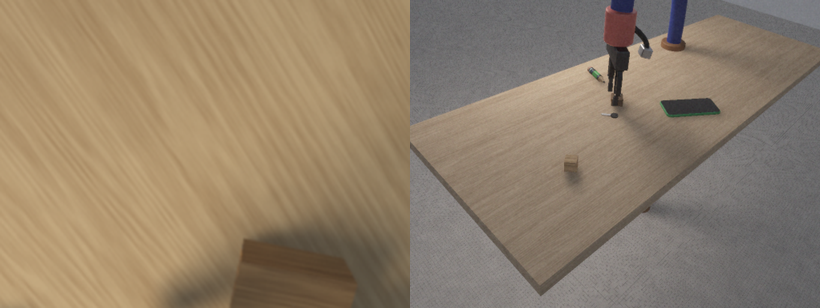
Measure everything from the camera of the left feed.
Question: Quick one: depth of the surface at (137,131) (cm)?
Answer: 13.1 cm

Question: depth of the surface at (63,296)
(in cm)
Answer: 14.2 cm

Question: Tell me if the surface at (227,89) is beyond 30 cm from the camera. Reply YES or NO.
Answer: NO

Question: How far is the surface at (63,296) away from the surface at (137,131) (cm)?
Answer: 6.3 cm

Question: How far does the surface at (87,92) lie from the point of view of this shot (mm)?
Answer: 132 mm

